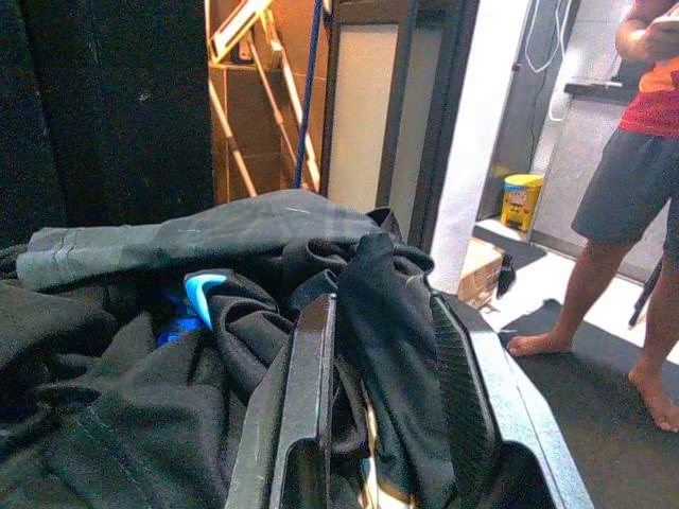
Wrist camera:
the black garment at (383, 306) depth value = 20.6 cm
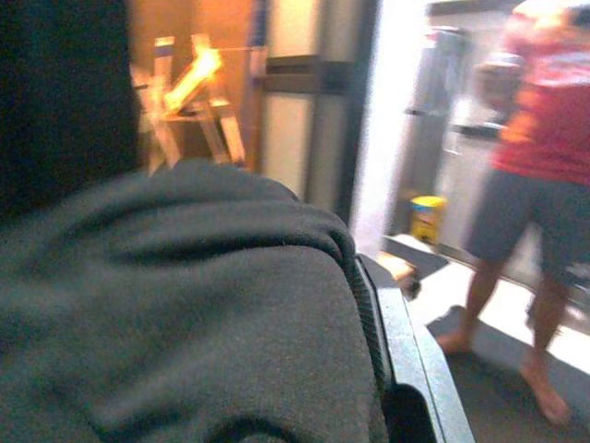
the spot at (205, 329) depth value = 7.0 cm
